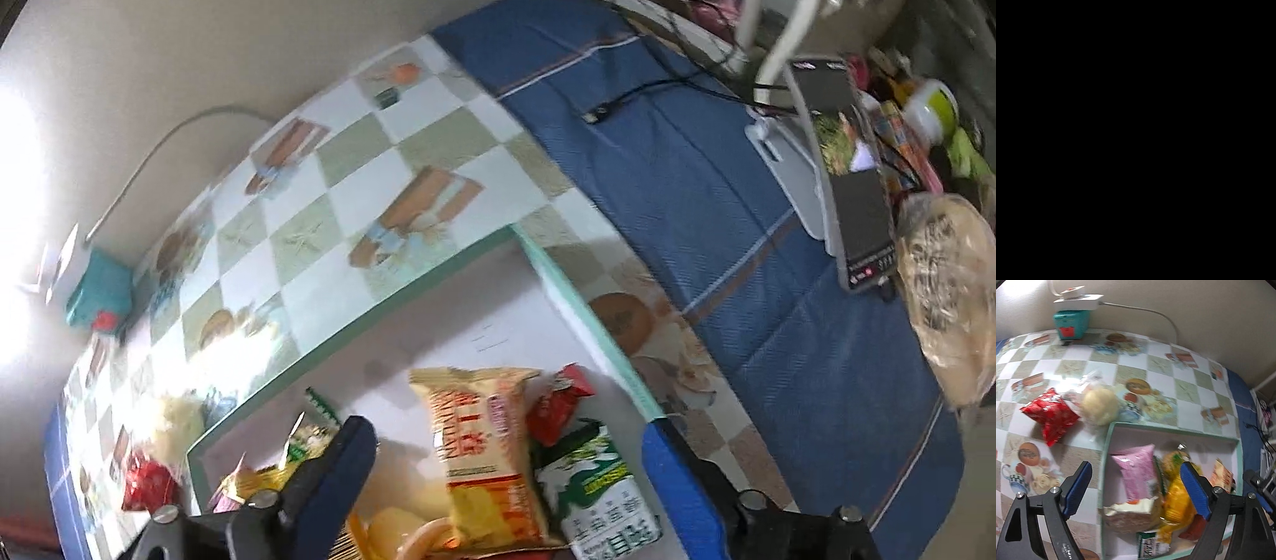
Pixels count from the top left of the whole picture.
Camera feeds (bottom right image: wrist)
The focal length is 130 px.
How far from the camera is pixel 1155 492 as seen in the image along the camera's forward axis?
0.156 m

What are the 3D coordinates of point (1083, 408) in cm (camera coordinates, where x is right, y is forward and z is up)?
(-7.9, 18.8, 1.8)

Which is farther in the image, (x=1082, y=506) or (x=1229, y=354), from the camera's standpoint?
(x=1229, y=354)

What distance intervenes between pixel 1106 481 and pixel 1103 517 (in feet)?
0.192

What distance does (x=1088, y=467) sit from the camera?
0.329 feet

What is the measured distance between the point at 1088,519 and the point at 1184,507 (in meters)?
0.145

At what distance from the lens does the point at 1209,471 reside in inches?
8.88

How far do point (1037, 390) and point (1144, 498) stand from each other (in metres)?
0.274

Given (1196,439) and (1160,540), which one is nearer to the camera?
(1160,540)

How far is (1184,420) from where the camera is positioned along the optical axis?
0.257 m

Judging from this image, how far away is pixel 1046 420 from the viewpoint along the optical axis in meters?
0.166

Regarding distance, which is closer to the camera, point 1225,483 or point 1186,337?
point 1225,483

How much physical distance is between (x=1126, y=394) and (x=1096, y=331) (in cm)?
24.3

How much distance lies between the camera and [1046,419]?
165 millimetres

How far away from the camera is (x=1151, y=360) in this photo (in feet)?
0.990

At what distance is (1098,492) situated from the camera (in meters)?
0.174

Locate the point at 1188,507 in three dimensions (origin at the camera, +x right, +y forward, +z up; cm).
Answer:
(7.1, 13.8, -11.6)
